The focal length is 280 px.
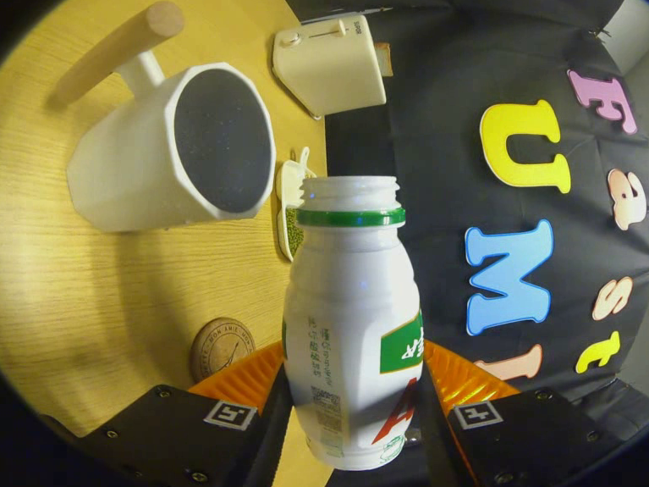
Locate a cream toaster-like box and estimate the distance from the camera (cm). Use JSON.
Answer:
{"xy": [329, 65], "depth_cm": 30.6}

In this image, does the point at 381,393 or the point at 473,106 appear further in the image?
the point at 473,106

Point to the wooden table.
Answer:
(55, 288)

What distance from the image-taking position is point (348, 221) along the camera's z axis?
0.268ft

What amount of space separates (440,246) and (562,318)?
478 mm

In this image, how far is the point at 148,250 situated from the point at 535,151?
0.796 m

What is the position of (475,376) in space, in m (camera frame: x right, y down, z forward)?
(0.061, 0.065, 0.090)

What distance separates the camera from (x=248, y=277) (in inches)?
10.85

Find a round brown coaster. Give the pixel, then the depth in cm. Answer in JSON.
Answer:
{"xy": [221, 346], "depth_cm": 20.5}

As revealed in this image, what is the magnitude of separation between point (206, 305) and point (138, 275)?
0.238 ft

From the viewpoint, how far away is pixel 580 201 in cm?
50.0

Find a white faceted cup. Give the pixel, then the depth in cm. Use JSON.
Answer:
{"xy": [165, 153], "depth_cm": 7.7}

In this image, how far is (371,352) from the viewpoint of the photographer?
0.083 m

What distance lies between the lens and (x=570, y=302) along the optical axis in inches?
21.33

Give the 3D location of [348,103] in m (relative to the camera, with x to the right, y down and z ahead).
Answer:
(0.035, -0.280, 0.428)

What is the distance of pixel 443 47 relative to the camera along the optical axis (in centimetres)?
53.0

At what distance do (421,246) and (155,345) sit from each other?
61.0 cm

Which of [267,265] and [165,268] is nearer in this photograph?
[165,268]

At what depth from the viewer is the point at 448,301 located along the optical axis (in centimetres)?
64.2

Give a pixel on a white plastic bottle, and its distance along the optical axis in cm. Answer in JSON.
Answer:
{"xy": [349, 323], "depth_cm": 8.2}

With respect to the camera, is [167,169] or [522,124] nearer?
[167,169]

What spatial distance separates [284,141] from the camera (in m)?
0.390
